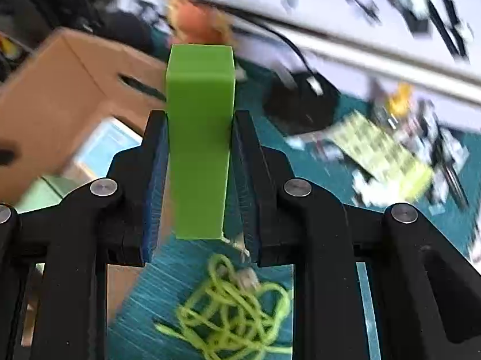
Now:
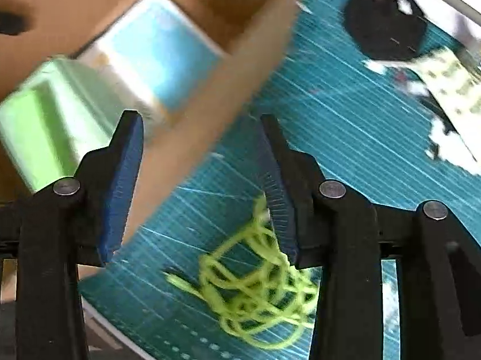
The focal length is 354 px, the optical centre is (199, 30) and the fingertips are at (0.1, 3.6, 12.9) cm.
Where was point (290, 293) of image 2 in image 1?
[251, 327]
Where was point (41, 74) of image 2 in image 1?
[34, 190]
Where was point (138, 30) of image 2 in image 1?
[103, 148]
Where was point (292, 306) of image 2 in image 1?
[254, 336]
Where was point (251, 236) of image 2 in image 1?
[211, 288]
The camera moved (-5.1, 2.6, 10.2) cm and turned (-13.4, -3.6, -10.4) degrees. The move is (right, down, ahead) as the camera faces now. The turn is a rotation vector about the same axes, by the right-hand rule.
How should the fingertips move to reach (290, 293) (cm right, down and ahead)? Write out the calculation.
In image 1: (251, 327)
Lens distortion: too large to triangulate
Depth ≈ 22.6 cm
Right of the camera ≈ 7.6 cm
Down from the camera ≈ 21.8 cm
From the fingertips = (right, down, depth) − fingertips = (7.6, 21.8, 22.6) − (0.1, 3.6, 12.9) = (7.5, 18.2, 9.7) cm
Between the fingers? no
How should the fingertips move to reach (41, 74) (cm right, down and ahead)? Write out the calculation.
In image 1: (34, 190)
Lens distortion: too large to triangulate
Depth ≈ 25.4 cm
Right of the camera ≈ -12.2 cm
Down from the camera ≈ 3.4 cm
From the fingertips = (right, down, depth) − fingertips = (-12.2, 3.4, 25.4) − (0.1, 3.6, 12.9) = (-12.3, -0.2, 12.5) cm
Between the fingers? no
